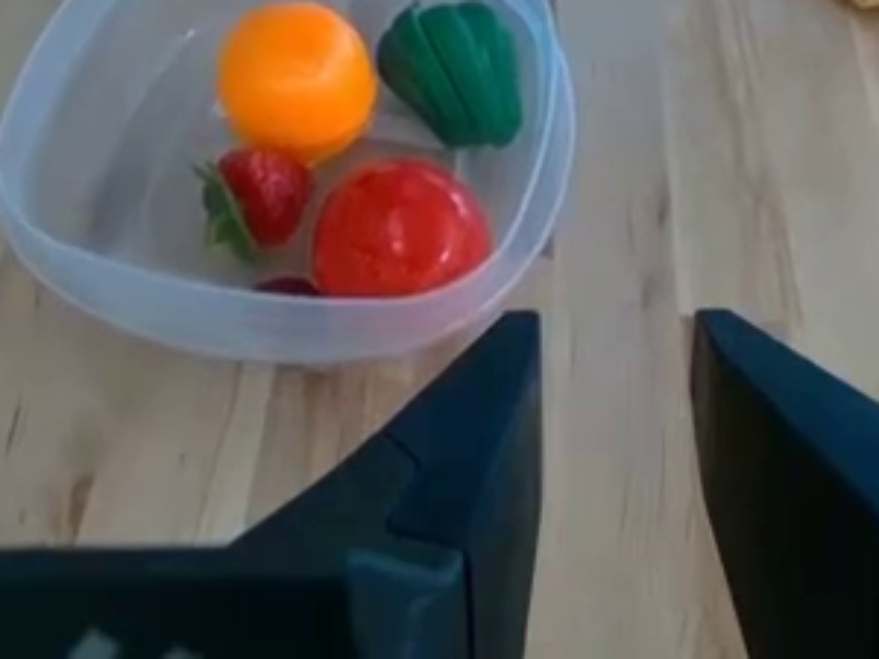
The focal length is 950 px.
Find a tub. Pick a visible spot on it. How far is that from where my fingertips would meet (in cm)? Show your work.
Where the fingertips would meet: at (627, 354), depth ≈ 10.9 cm
Tub: at (51, 98), depth ≈ 34.5 cm
Ahead = object depth − fingertip depth = 34.5 − 10.9 = 23.6 cm
Right of the fingertips ≈ -18.7 cm
Down from the fingertips ≈ -5.3 cm
Straight-line distance = √(ahead² + right² + down²) = √(23.6² + (-18.7)² + (-5.3)²) = 30.6 cm
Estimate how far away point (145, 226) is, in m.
0.319
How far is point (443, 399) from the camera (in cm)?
8.1
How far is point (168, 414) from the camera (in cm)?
28.3
